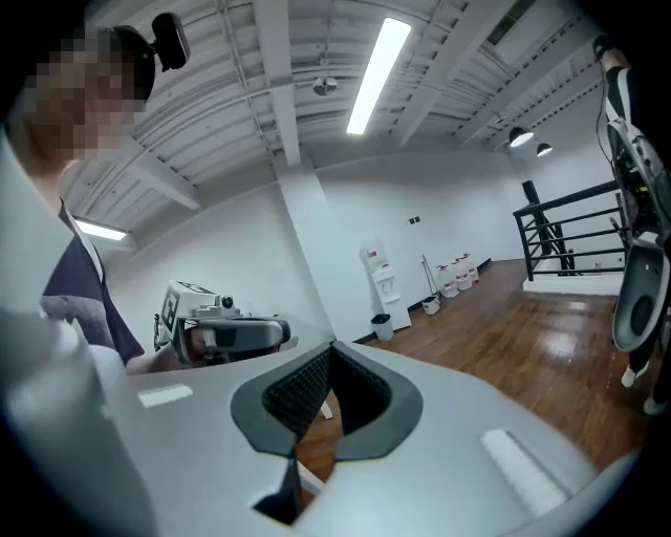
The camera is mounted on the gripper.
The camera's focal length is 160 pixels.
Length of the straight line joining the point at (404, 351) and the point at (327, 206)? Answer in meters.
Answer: Roughly 1.963 m.
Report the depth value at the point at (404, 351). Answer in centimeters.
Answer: Roughly 149.2 cm.
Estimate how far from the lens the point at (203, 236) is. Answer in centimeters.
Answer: Roughly 196.1 cm.
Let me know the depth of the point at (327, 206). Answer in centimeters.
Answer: Roughly 199.6 cm.
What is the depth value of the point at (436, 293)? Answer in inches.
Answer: Roughly 91.3 in.
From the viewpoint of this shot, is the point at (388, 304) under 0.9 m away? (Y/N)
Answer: N.
